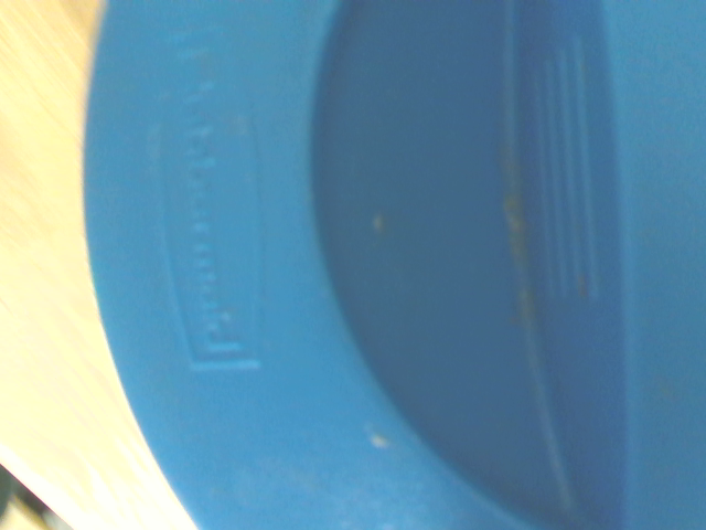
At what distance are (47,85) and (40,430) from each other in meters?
0.254

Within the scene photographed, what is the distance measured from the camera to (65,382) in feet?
1.512

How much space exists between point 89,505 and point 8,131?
0.308 meters

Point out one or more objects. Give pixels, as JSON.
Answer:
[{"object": "matt blue lid", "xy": [222, 277]}]

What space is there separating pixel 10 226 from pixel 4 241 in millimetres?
11

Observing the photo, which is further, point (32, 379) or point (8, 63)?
point (32, 379)

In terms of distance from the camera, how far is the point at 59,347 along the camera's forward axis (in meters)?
0.446

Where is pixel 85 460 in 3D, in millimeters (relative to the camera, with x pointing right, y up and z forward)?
(-199, -149, 499)

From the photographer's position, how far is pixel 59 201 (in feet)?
1.288

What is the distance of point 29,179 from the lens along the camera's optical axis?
38.3cm

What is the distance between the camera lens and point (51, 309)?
0.430 meters

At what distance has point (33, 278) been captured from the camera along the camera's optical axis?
0.417 metres

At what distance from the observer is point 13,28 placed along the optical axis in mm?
339

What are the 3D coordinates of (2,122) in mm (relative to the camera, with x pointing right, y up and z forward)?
(-188, 73, 361)

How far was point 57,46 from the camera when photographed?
347 millimetres

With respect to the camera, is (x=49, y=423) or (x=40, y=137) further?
(x=49, y=423)

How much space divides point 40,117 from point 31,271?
102mm
